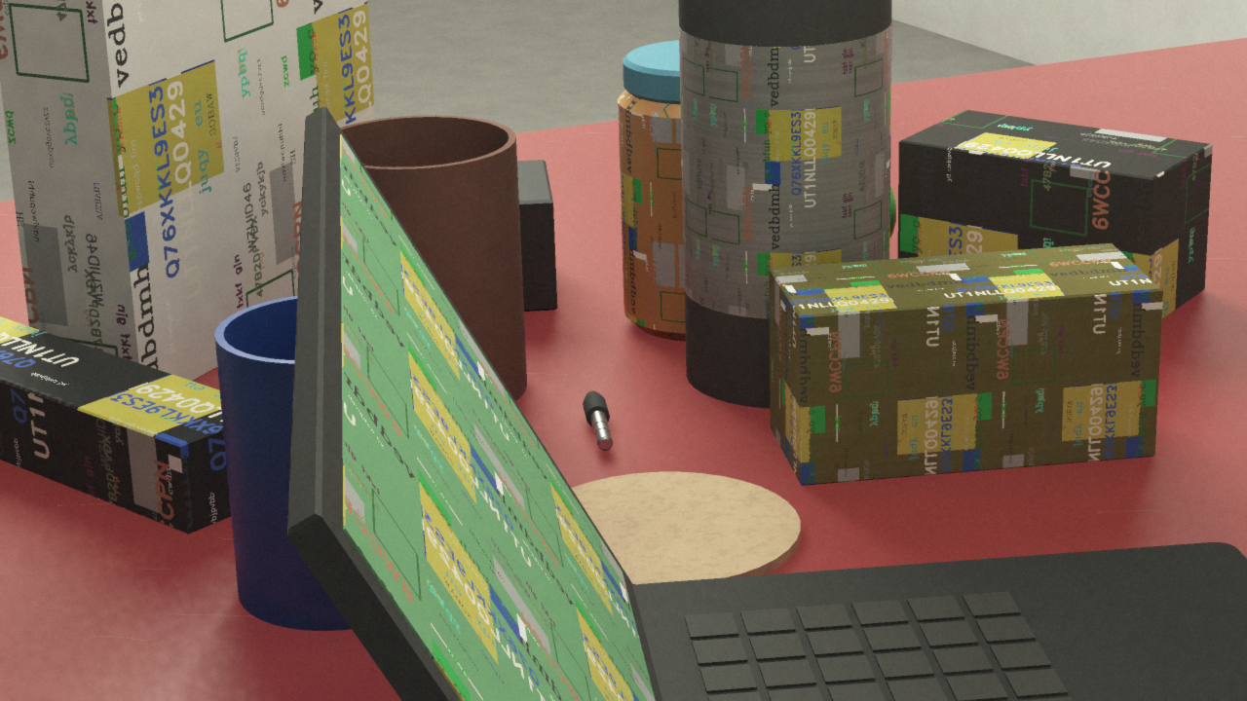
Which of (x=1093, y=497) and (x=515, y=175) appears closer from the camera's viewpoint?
(x=1093, y=497)

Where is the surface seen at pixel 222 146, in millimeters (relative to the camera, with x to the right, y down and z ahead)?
(-176, -89, 1090)

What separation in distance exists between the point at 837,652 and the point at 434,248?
289mm

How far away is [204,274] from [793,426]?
0.28 metres

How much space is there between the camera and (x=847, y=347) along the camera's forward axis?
0.95m

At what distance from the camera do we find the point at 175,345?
107.8 centimetres

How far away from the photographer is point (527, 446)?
80.0cm

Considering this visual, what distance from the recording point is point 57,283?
1.06 meters

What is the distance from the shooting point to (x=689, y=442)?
1011 mm

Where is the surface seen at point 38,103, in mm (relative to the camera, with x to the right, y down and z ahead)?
(-243, -103, 1035)

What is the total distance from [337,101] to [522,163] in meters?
0.10

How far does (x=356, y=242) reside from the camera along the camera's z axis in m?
0.70

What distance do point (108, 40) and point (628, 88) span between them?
230 mm

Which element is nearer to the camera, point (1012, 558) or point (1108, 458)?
point (1012, 558)

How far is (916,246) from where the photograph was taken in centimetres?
117.6

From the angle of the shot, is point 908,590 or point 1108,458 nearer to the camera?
point 908,590

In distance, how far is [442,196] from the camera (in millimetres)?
1005
